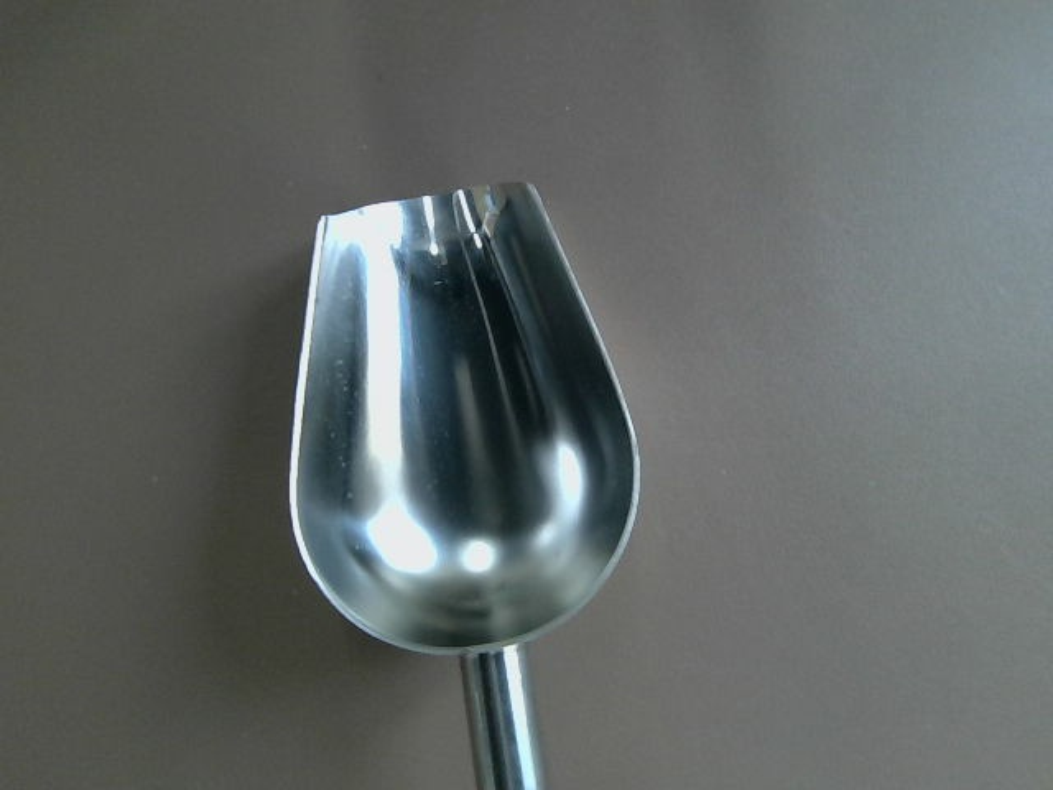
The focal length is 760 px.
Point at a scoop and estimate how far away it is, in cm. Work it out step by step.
Location: (466, 476)
Edge pixels: (292, 486), (637, 486)
Size in the image = 637 - 292 = 345 px
True size: about 9.8 cm
Distance = focal length * true size / size in the image = 760 * 9.8 / 345 = 21.6 cm
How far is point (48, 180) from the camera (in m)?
0.269
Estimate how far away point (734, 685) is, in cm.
24.1
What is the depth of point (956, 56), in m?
0.256
